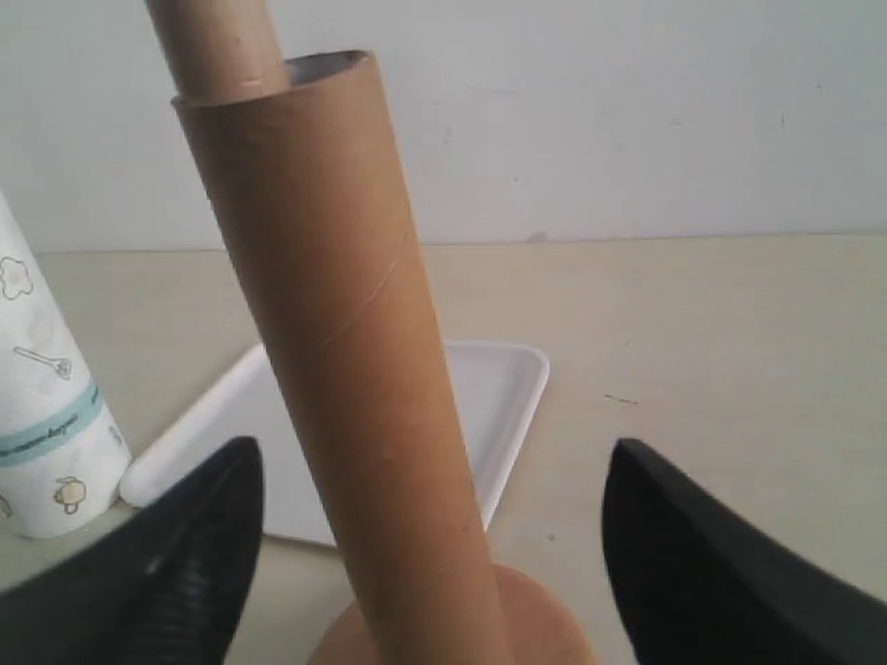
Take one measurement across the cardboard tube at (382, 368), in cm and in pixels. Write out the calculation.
Real size ~ 4.5 cm
Edges: (286, 401), (441, 349)
Apparent size = sqrt((441 - 286)**2 + (401 - 349)**2) = 163 px
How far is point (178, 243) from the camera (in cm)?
85.0
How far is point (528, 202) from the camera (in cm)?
64.5
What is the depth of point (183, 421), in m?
0.505
